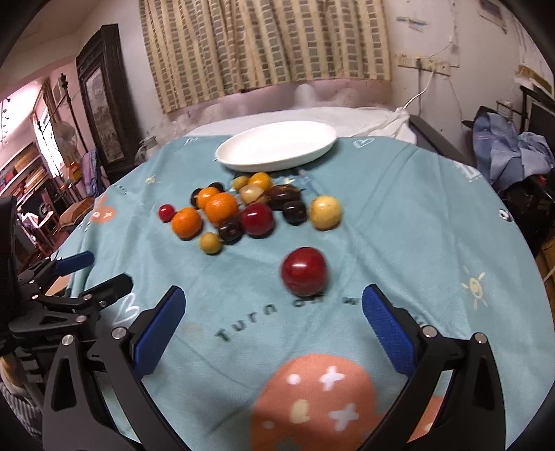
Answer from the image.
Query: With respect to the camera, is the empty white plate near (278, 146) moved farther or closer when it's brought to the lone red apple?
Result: closer
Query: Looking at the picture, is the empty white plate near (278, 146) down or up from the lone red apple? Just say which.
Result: up
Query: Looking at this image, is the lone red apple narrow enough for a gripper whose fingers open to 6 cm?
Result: yes
